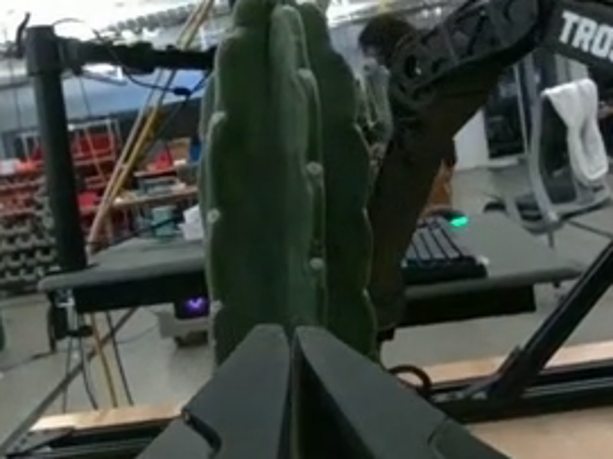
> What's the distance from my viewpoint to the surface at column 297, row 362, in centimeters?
Roughly 9.4 cm from the viewpoint.
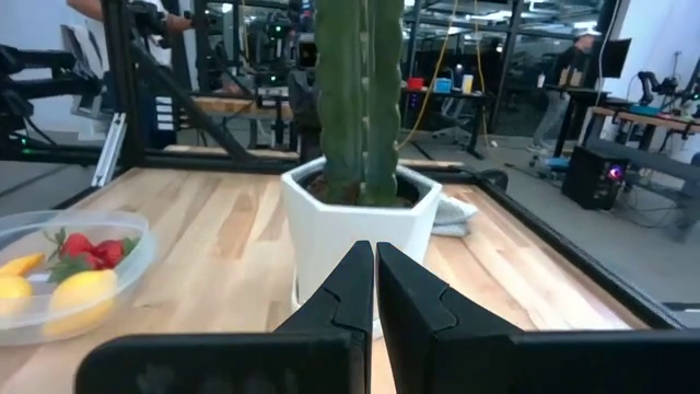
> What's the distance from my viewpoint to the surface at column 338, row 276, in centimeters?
Roughly 8.1 cm from the viewpoint.
